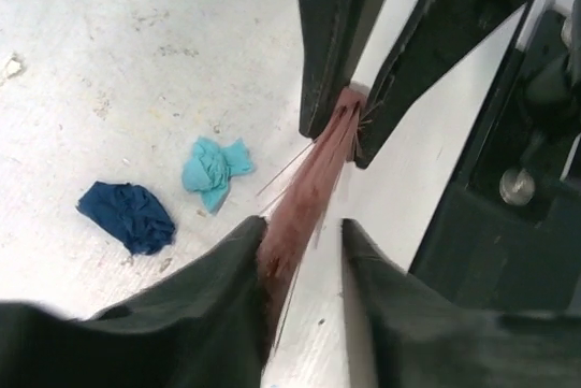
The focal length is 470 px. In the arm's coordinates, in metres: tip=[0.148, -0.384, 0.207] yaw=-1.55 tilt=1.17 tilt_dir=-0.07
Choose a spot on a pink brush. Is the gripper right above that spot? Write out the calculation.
Pink brush: pixel (298, 213)
Going straight down, the gripper lands at: (303, 226)
Offset right in the picture ≈ -0.004 m
Offset up in the picture ≈ 0.002 m
Picture right, in the arm's axes = (cos(yaw), sin(yaw)) = (cos(-1.55), sin(-1.55)) = (0.021, -1.000)
Picture up, in the arm's axes = (-sin(yaw), cos(yaw)) = (1.000, 0.021)
Move = offset right · picture right + offset up · picture up = -0.004 · (0.021, -1.000) + 0.002 · (1.000, 0.021) = (0.002, 0.004) m
New position = tip + move = (0.148, -0.384) + (0.002, 0.004) = (0.150, -0.380) m
Distance to move = √(0.002² + 0.004²) = 0.004 m
Lined up (within 0.02 m)? 0.004 < 0.02, so yes
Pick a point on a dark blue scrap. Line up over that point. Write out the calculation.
Dark blue scrap: pixel (121, 205)
Going straight down, the gripper lands at: (303, 226)
Offset right in the picture ≈ -0.092 m
Offset up in the picture ≈ 0.038 m
Picture right, in the arm's axes = (cos(yaw), sin(yaw)) = (cos(-1.55), sin(-1.55)) = (0.021, -1.000)
Picture up, in the arm's axes = (-sin(yaw), cos(yaw)) = (1.000, 0.021)
Move = offset right · picture right + offset up · picture up = -0.092 · (0.021, -1.000) + 0.038 · (1.000, 0.021) = (0.036, 0.093) m
New position = tip + move = (0.148, -0.384) + (0.036, 0.093) = (0.184, -0.291) m
Distance to move = √(0.036² + 0.093²) = 0.100 m
Lined up before moving (within 0.02 m)? 0.100 ≥ 0.02, so no
